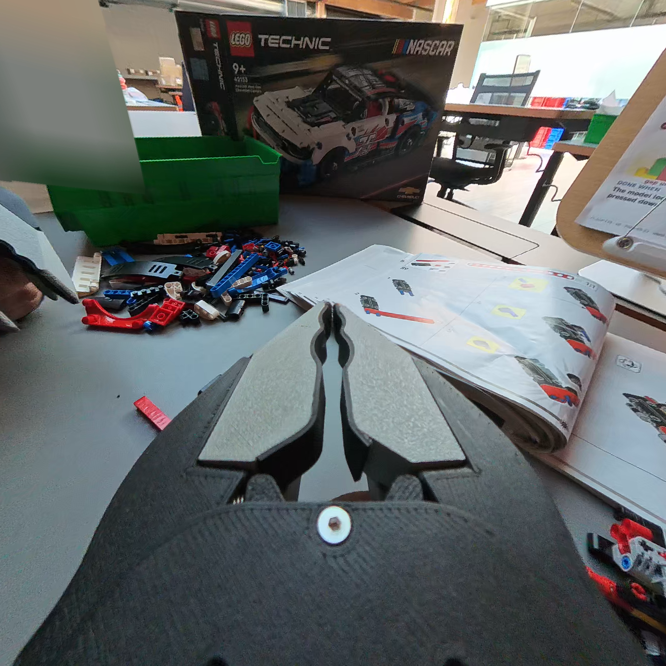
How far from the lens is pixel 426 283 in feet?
1.055

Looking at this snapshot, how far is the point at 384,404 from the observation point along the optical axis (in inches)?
3.10

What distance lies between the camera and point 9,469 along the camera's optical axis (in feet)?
0.550

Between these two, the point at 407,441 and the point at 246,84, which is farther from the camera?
the point at 246,84

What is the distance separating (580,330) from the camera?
22.4cm

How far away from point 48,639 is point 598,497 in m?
0.244

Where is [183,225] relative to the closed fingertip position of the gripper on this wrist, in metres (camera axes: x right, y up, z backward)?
(-0.221, 0.145, -0.261)

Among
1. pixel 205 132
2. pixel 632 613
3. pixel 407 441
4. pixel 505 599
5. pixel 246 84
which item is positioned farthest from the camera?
pixel 205 132

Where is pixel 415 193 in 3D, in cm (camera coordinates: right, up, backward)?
(17.4, 29.6, -59.0)

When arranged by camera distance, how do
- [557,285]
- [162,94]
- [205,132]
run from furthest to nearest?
[162,94]
[205,132]
[557,285]

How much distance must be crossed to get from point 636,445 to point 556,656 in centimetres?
23.5

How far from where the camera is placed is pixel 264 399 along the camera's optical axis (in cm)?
8.0

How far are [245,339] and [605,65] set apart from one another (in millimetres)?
6869

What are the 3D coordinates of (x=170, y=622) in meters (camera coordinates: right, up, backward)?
(-0.023, -0.041, -0.039)

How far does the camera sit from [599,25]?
4.171 meters

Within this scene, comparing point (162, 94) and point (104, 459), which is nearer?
point (104, 459)

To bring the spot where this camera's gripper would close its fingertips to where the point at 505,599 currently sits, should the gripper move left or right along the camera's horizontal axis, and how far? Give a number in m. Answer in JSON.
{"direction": "right", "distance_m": 0.026}

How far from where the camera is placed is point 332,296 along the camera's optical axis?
0.981ft

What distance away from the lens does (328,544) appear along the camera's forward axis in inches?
1.89

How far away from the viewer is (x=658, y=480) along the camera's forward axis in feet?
0.564

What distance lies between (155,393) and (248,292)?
0.144m

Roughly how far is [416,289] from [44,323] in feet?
1.231

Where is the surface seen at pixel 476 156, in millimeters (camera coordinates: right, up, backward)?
(1126, 1382, -2189)

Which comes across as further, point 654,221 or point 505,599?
point 654,221

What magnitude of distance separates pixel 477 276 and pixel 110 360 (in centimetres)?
36.9

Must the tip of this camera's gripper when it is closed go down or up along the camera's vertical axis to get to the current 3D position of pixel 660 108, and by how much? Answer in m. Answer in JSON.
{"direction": "up", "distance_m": 0.205}

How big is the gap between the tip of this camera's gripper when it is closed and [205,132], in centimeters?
58.3
